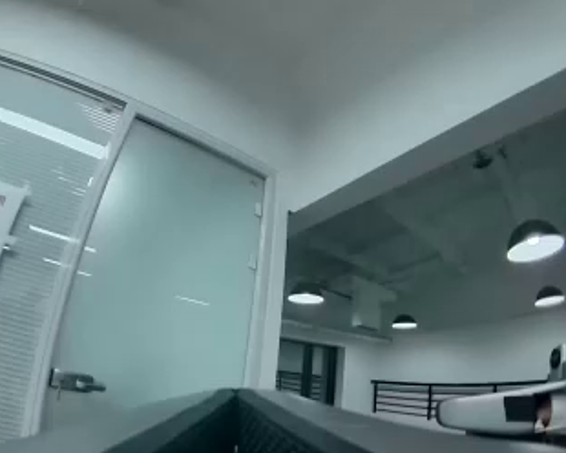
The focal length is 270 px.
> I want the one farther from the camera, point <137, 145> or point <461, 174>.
point <461, 174>
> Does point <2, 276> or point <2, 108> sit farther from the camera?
point <2, 108>
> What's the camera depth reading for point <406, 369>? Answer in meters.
4.84
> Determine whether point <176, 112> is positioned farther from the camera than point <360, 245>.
no
